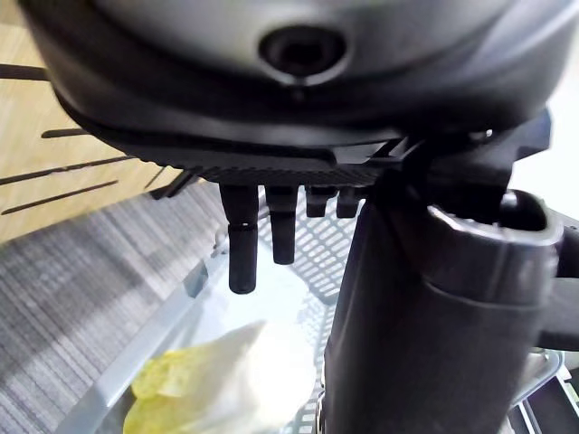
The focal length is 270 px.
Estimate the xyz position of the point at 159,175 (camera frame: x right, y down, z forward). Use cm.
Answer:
(-39.3, -15.8, 74.7)

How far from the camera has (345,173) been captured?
73 millimetres

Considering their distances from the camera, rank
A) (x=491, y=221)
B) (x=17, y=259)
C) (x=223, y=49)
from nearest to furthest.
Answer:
(x=223, y=49) → (x=491, y=221) → (x=17, y=259)

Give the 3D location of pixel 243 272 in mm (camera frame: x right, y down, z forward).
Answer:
(-33, 23, 154)

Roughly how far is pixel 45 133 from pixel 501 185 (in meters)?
0.44

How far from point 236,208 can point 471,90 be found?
4.28 inches

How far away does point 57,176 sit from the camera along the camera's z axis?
0.41 meters

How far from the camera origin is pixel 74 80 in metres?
0.05

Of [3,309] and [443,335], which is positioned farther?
[3,309]

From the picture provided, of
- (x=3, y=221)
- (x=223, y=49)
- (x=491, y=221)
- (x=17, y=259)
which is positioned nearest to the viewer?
(x=223, y=49)

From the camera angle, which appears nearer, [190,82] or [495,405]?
[190,82]

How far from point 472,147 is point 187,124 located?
0.06 metres

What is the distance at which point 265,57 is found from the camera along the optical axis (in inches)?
1.72

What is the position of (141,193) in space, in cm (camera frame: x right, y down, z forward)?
(-45.6, -11.1, 76.9)

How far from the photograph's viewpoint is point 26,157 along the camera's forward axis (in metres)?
0.32

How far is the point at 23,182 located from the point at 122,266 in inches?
13.04

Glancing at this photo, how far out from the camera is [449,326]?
0.06m

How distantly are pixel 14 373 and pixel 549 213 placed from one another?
689 mm

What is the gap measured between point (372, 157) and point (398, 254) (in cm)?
2.5

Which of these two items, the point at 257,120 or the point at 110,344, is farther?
the point at 110,344

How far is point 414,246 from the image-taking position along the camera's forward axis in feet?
0.21

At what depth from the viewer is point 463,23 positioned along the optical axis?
0.127 ft

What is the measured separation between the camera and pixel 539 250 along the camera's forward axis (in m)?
0.06
